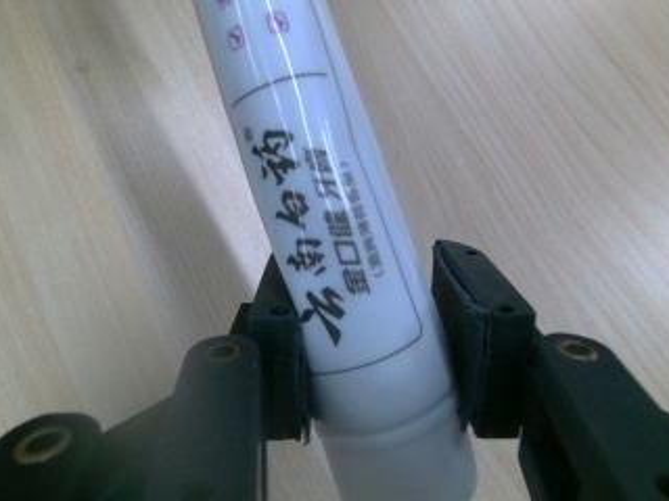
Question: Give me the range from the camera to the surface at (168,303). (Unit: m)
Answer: 0.159 metres.

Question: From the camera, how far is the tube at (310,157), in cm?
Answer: 7.5 centimetres.

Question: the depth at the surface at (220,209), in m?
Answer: 0.174 metres.

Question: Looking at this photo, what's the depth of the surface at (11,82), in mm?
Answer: 173 millimetres.

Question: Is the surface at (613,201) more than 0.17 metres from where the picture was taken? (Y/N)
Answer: Y.

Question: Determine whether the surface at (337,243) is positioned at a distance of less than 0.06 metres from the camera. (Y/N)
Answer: N.

